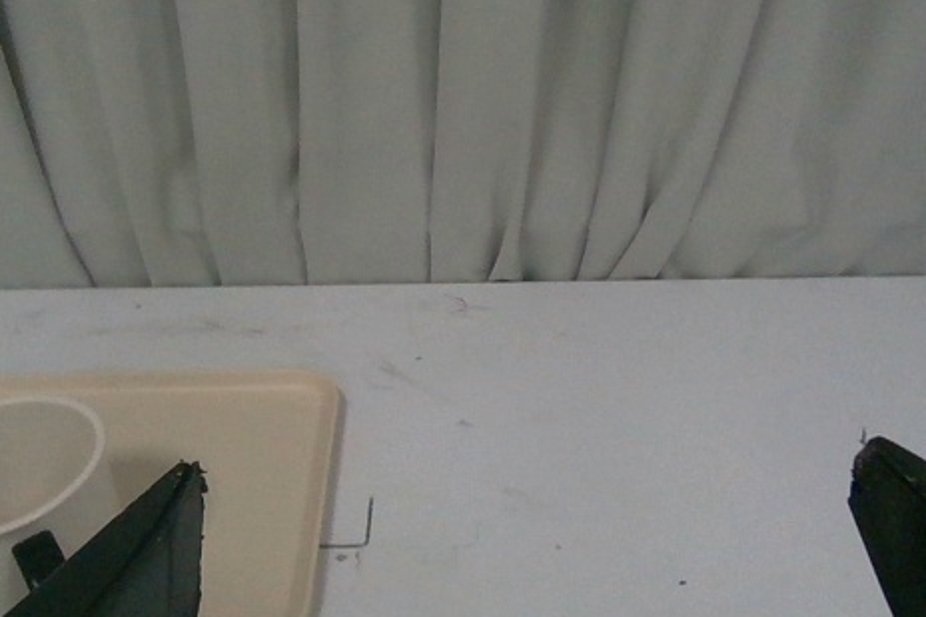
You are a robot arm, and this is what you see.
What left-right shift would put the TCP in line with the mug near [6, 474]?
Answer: Left: 227 mm
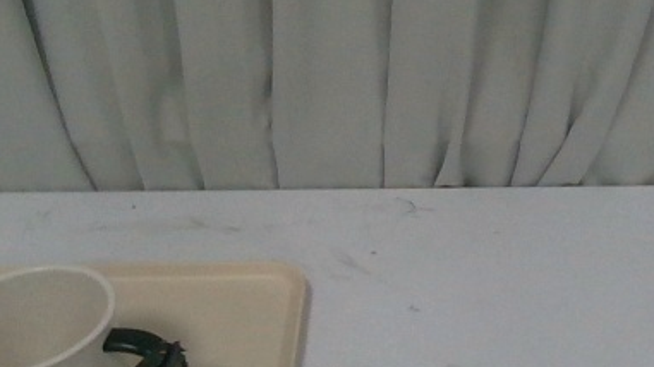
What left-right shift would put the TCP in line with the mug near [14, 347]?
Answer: Left: 229 mm
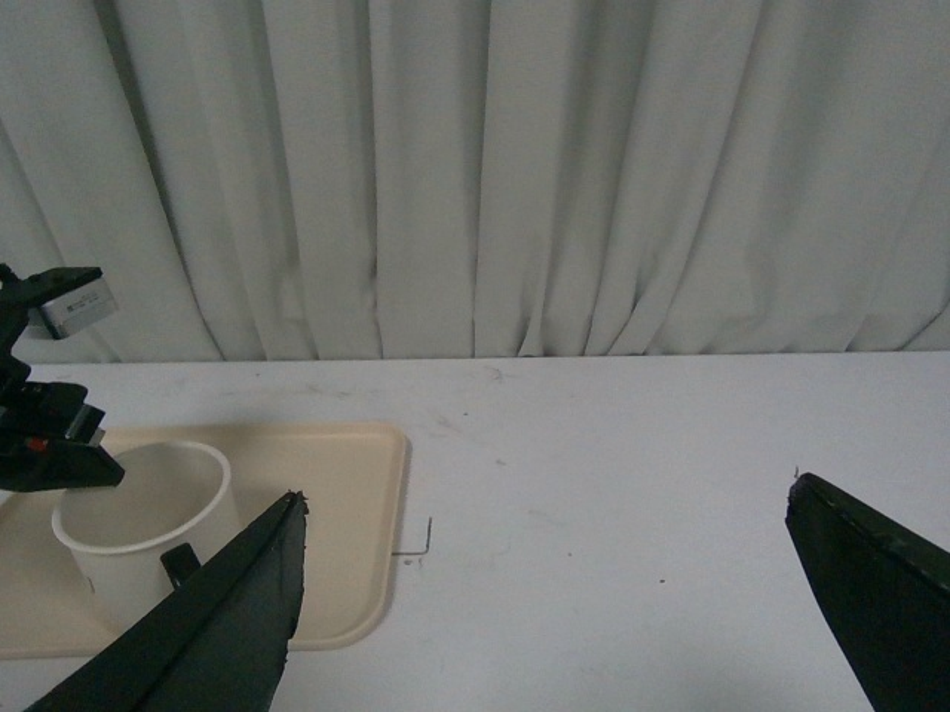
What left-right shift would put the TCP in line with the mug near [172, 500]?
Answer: Left: 220 mm
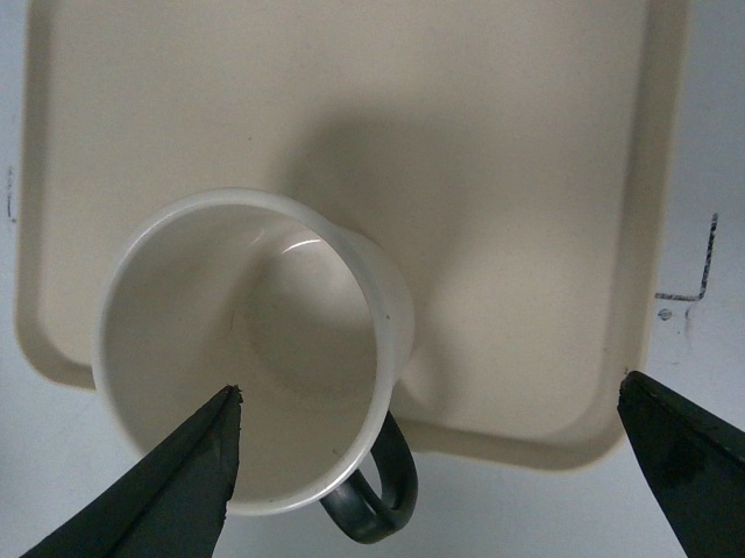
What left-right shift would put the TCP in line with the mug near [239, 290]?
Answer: Left: 70 mm
